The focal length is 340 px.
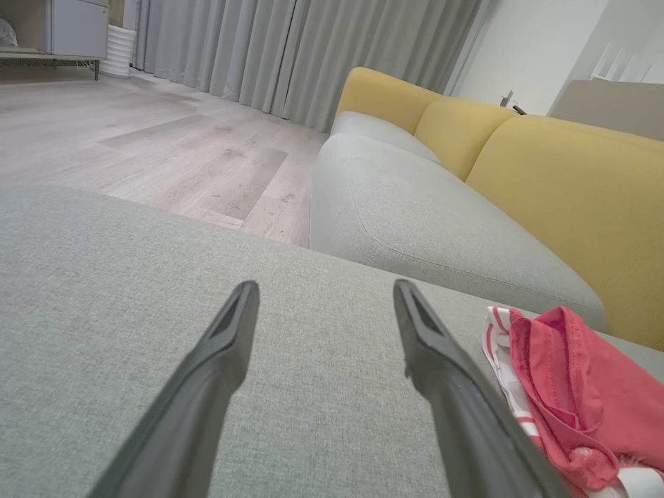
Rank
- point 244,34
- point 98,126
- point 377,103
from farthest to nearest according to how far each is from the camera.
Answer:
1. point 244,34
2. point 377,103
3. point 98,126

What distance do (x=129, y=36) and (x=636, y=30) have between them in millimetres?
3157

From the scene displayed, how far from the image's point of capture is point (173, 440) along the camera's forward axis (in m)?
0.054

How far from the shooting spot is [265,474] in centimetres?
14.8

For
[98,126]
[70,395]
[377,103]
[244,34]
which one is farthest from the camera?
[244,34]

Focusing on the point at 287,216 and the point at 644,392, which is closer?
the point at 644,392

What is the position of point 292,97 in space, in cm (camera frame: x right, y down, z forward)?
(-39.4, -151.0, 341.1)

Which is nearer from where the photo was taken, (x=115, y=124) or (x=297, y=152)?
(x=115, y=124)

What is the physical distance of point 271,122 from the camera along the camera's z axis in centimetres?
306.0

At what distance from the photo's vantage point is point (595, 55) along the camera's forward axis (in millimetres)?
1545

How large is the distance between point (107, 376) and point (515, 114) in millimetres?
1761

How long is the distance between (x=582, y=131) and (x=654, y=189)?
16.11 inches

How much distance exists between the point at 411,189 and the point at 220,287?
0.644m

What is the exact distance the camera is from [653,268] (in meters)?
0.651

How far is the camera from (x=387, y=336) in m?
0.265

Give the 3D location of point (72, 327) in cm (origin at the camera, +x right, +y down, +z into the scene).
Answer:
(-14.9, 4.5, 18.4)

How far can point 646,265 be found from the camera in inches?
26.26

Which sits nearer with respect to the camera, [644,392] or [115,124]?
[644,392]

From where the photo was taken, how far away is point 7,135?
3.847 feet

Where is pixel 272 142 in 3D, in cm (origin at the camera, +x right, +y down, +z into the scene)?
(-42.4, -74.8, 239.5)

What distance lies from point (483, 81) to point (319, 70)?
1.552 m

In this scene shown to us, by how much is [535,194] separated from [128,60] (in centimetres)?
304.4

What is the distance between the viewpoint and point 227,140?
2076mm
